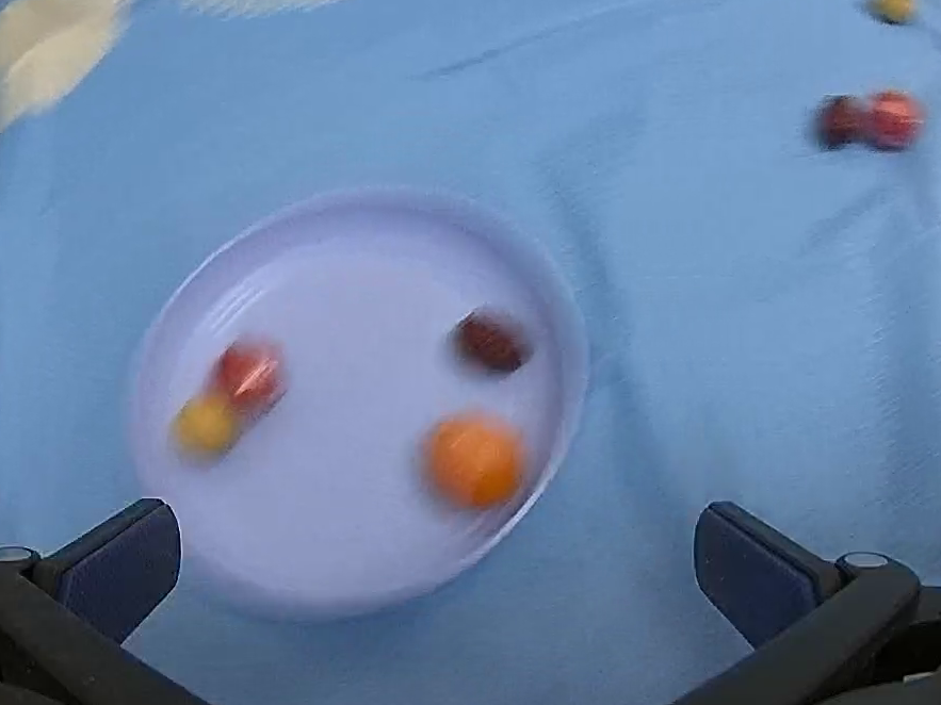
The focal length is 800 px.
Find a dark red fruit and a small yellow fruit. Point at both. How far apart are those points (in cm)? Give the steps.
Dark red fruit: at (495, 341), depth ~ 33.4 cm
Small yellow fruit: at (206, 425), depth ~ 33.2 cm
Offset in the image plane ~ 13.0 cm
Depth offset = 33.4 - 33.2 = 0.2 cm
Distance = sqrt(offset in the image plane**2 + depth offset**2) = sqrt(13.0**2 + 0.2**2) = 13.0 cm
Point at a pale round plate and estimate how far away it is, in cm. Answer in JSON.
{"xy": [358, 563], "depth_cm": 30.3}
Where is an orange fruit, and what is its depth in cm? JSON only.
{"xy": [474, 460], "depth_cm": 29.6}
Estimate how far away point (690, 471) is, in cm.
30.3
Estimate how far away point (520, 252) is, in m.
0.351
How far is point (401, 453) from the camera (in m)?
0.328
